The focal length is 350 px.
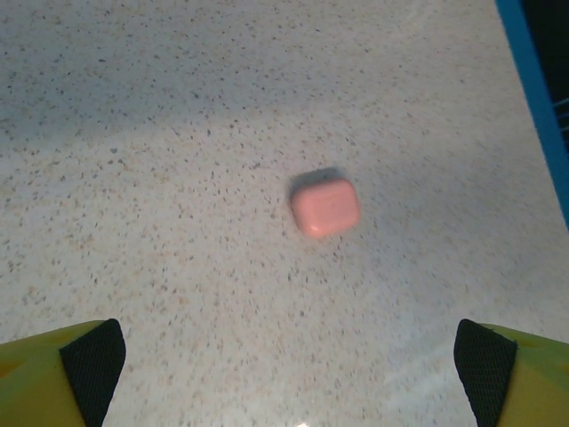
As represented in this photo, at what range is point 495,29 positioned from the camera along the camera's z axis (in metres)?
0.451

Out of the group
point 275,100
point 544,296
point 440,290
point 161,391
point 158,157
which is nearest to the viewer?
point 161,391

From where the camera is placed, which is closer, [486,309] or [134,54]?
[134,54]

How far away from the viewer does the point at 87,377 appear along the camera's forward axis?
80mm

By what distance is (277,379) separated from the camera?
10.62 inches

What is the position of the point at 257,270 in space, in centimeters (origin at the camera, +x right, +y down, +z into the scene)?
(-2.2, 4.6, 27.7)

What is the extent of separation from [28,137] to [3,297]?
0.344 ft

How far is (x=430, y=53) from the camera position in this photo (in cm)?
39.5

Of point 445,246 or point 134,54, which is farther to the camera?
point 445,246

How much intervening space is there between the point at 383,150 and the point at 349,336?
181 mm

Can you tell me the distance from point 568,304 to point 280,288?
14.98 inches

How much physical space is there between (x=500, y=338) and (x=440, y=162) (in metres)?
0.332

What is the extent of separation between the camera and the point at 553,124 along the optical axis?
0.481 m

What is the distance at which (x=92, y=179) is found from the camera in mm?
242

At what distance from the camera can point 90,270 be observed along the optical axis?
233 millimetres

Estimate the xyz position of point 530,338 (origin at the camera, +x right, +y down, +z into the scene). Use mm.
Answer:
(54, 27, 75)

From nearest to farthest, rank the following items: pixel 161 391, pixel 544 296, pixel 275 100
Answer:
pixel 161 391, pixel 275 100, pixel 544 296

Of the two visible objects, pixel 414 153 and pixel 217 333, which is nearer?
pixel 217 333

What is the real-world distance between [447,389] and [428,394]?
2.4 cm

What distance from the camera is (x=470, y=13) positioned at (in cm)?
43.5

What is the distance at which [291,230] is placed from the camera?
0.294 m

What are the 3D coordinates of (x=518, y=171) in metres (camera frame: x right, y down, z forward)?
(0.289, -0.052, 0.423)

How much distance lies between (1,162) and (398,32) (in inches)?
15.23
